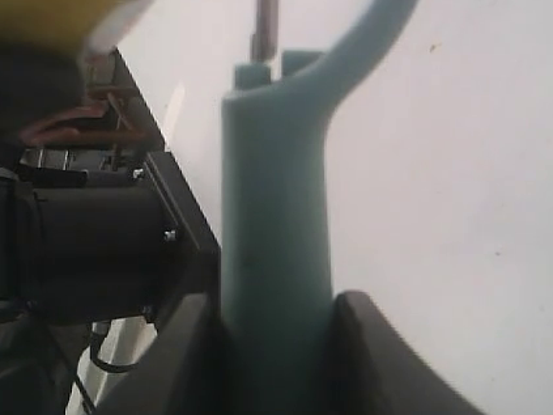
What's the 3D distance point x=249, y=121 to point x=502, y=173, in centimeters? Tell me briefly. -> The segment joining point x=249, y=121 and point x=502, y=173 has a length of 14.6 centimetres.
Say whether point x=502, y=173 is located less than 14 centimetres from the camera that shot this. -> no
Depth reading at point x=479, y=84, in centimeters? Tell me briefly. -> The z-distance from the camera to point x=479, y=84 is 23.6 centimetres.
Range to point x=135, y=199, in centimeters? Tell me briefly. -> Point x=135, y=199 has a depth from the camera of 45.0 centimetres.
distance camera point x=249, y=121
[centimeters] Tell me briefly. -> Measured from the camera, point x=249, y=121 is 10.6 centimetres away.
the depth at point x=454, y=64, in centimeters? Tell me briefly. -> The estimated depth of point x=454, y=64 from the camera is 24.6 centimetres.
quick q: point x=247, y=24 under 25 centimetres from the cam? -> no
